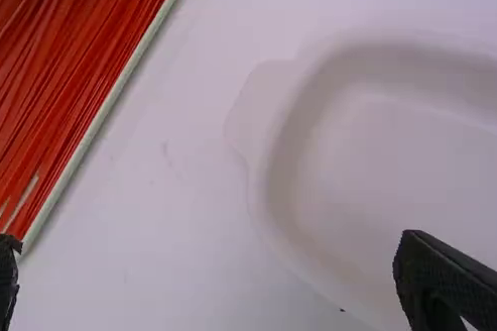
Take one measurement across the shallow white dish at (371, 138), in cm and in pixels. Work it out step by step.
Physical span: about 14.5 cm
Edges: (376, 37), (376, 327)
Span in pixels = 327 - 37 = 290 px
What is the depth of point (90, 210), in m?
0.27
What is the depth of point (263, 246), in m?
0.23
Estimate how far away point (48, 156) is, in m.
0.28
